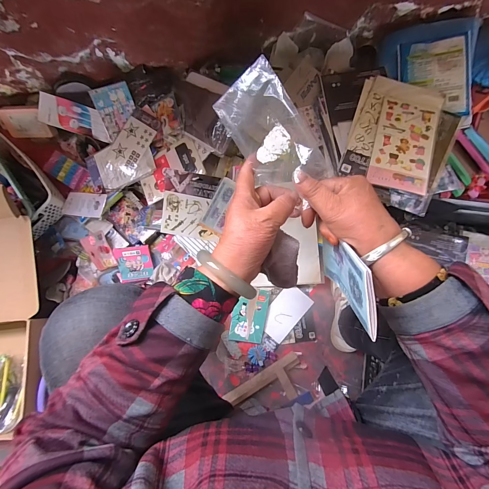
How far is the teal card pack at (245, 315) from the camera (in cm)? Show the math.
Edge pixels: (261, 288), (249, 343)
Real size ≈ 14.7 cm
Apparent size = √((261 − 249)² + (343 − 288)²) = 56 px
Focal length ≈ 270 px
Depth = focal length × real size ÷ apparent size = 270 × 14.7 ÷ 56 = 70.9 cm
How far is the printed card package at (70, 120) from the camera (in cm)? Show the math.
Edge pixels: (38, 107), (106, 128)
Real size ≈ 19.1 cm
Apparent size = √((106 − 38)² + (128 − 107)²) = 71 px
Depth = focal length × real size ÷ apparent size = 270 × 19.1 ÷ 71 = 72.6 cm
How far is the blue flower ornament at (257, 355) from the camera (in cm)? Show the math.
Edge pixels: (258, 344), (258, 366)
Real size ≈ 5.7 cm
Apparent size = 366 − 344 = 22 px
Depth = focal length × real size ÷ apparent size = 270 × 5.7 ÷ 22 = 70.0 cm
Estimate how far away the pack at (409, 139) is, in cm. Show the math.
Edge pixels: (421, 94), (400, 190)
Real size ≈ 21.7 cm
Apparent size = √((421 − 400)² + (190 − 94)²) = 98 px
Depth = focal length × real size ÷ apparent size = 270 × 21.7 ÷ 98 = 59.8 cm
